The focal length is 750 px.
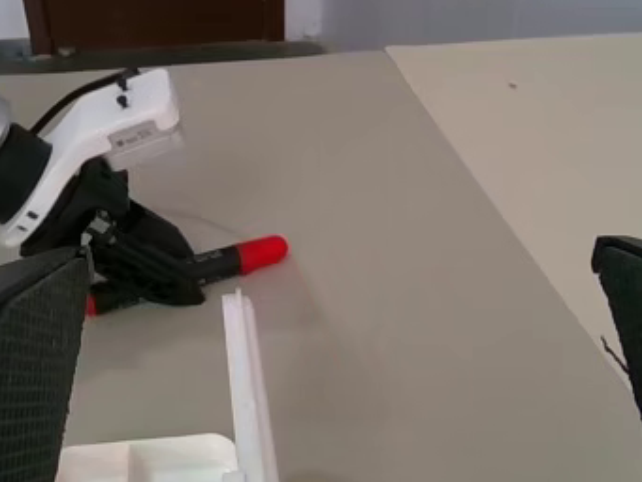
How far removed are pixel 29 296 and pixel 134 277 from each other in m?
0.314

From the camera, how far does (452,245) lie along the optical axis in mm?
453

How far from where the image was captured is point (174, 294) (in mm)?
393

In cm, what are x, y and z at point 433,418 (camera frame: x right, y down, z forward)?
(5.1, 8.0, 34.2)

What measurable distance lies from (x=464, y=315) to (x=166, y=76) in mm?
198

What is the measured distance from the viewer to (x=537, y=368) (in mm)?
370

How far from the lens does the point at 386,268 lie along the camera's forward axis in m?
0.433

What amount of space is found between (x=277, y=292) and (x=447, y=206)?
14.0 centimetres

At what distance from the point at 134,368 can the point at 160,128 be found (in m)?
0.118

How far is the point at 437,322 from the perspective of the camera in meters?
0.396

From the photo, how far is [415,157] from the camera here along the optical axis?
0.539 metres

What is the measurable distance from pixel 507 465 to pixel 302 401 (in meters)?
0.094

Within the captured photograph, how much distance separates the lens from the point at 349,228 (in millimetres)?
465

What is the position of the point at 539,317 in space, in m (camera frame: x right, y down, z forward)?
(0.115, 0.040, 0.401)

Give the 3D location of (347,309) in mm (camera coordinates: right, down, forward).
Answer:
(14, 37, 402)

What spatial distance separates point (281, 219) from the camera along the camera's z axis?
1.543 feet

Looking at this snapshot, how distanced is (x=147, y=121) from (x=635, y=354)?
29.4 cm

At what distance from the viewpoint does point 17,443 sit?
72 millimetres
